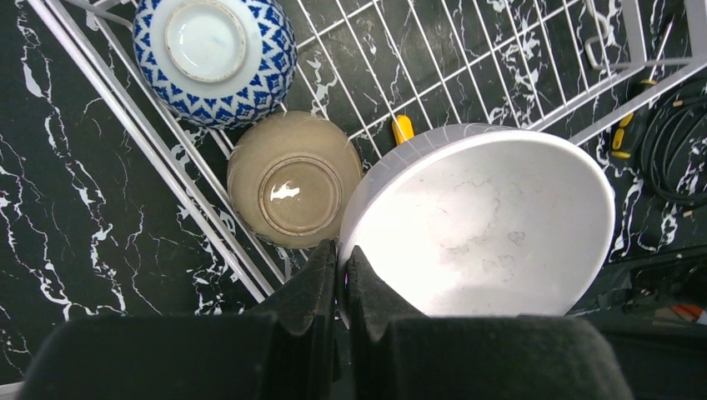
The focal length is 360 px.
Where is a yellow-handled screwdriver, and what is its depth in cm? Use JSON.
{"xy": [629, 132], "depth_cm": 39.4}
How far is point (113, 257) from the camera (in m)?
0.345
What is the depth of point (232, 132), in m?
0.334
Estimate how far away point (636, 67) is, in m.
0.338
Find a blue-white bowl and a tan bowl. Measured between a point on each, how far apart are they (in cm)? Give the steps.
Blue-white bowl: pixel (214, 45), depth ≈ 22.2 cm
Tan bowl: pixel (295, 172), depth ≈ 24.9 cm
Offset across the image ≈ 9.0 cm
Depth offset = 24.9 − 22.2 = 2.7 cm
Straight-line distance = √(offset across the image² + depth offset²) = √(9.0² + 2.7²) = 9.4 cm
